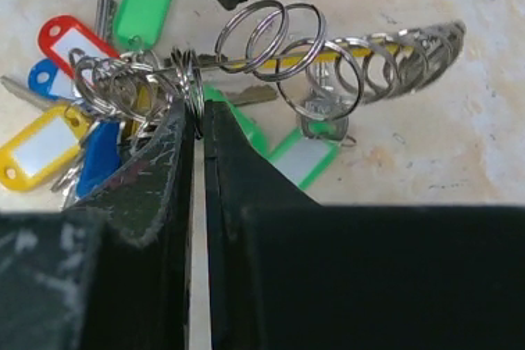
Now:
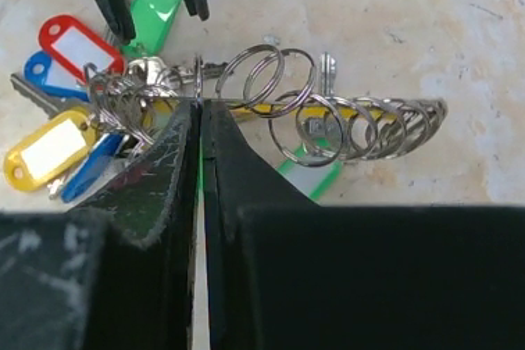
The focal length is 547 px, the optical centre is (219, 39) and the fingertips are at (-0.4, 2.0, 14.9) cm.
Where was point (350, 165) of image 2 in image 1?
[347, 148]
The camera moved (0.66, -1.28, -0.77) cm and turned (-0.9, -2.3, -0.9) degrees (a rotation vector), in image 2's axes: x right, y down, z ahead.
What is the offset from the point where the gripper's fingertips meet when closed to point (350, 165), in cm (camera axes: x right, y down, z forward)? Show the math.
Match in image 1: (347, 148)
Lens distortion: small
With the camera's turn undone = (347, 148) rotated by (0.9, 2.3, 0.9) degrees = (368, 142)
Shift in y = 142 - 165 = -23 px
Pixels from centre = 142 - 39 = 103 px
Depth = (focal length × move down - pixels from centre × move ahead) / shift = (547 × (-1.28) - 103 × (-0.77)) / (-23) = (-700.16 - (-79.31)) / (-23) = -620.85 / (-23) = 27.0 cm
Right of the camera = (x - centre x) × depth / focal length = (350 - 219) × 27.0 / 547 = 6.5 cm
Down from the camera = (y - centre y) × depth / focal length = (165 - 39) × 27.0 / 547 = 6.2 cm
Offset = (right, down, depth) - fingertips = (6.5, 6.2, 27.0) - (-0.4, 2.0, 14.9) = (6.9, 4.2, 12.1) cm
Between the fingers? no
